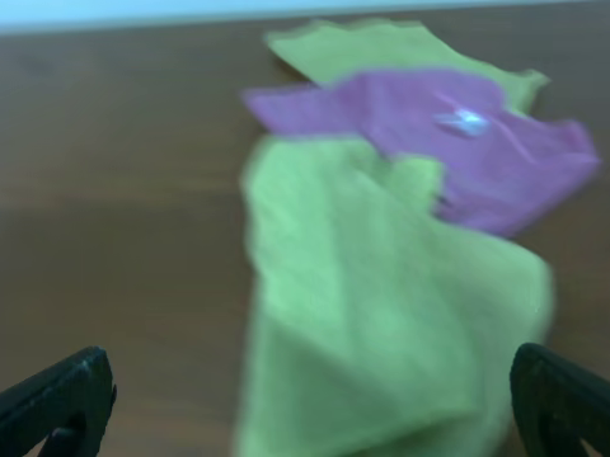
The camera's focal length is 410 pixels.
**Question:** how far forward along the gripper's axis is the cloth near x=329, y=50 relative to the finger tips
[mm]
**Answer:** 404 mm

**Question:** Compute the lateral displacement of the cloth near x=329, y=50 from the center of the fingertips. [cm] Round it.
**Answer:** 2 cm right

